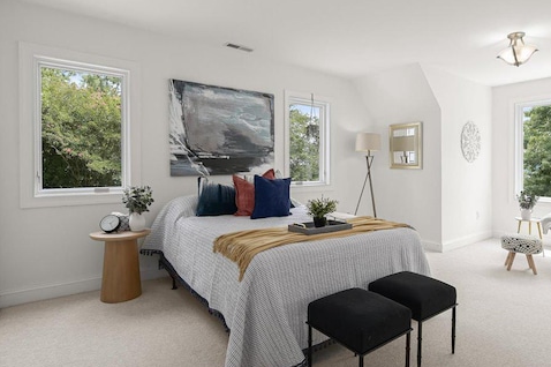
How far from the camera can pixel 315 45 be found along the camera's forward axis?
3923 mm

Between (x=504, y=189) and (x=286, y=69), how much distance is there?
4045 millimetres

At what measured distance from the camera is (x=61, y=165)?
11.5ft

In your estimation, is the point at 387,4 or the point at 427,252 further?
the point at 427,252

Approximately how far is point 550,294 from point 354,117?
3.39 metres

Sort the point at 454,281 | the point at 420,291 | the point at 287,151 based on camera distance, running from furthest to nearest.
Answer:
the point at 287,151 > the point at 454,281 > the point at 420,291

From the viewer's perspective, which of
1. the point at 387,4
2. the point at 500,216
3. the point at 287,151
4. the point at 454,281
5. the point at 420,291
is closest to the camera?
the point at 420,291

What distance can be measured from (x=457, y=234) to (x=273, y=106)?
128 inches

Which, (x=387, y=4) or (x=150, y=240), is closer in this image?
(x=387, y=4)

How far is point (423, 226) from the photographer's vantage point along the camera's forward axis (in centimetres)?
501

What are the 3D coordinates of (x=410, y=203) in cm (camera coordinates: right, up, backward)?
(204, -30, -515)

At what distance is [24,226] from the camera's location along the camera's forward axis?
3289 millimetres

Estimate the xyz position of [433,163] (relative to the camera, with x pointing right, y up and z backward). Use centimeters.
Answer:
(225, 29, -480)

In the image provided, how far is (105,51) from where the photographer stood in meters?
3.52

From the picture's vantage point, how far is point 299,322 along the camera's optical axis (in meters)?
2.13

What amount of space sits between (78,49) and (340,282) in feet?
10.2

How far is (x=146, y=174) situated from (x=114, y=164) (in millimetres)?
317

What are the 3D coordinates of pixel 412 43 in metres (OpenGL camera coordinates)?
(1.52, 1.56, -3.73)

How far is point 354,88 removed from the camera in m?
5.45

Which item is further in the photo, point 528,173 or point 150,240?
point 528,173

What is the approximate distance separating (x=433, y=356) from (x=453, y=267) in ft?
7.03

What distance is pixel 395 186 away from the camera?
5335 millimetres

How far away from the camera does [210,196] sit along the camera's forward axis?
3.54m
